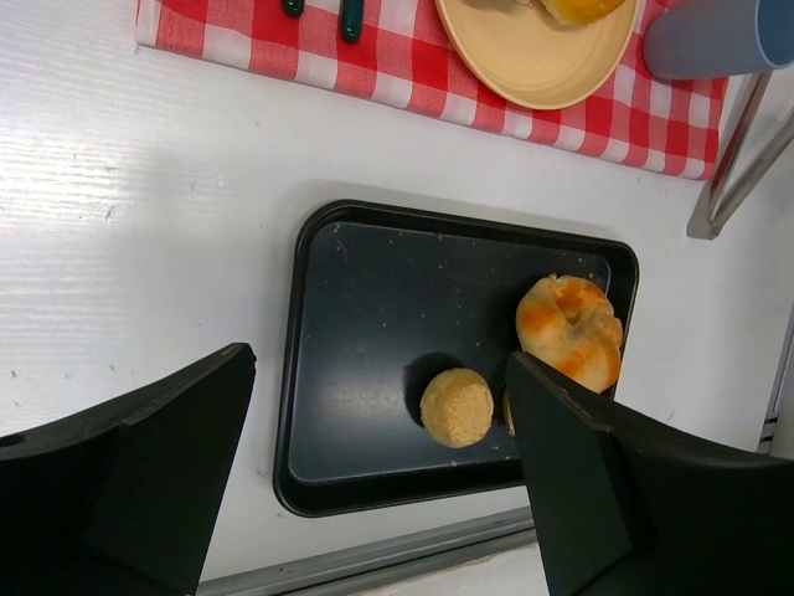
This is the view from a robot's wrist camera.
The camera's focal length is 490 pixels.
<question>Before I pick it up, is the round bun at <455, 406> wider than 1.3 inches?</question>
<answer>yes</answer>
<question>How far away does the round bun at <455, 406> sit from the point where this was shot?</question>
<answer>about 15.3 inches</answer>
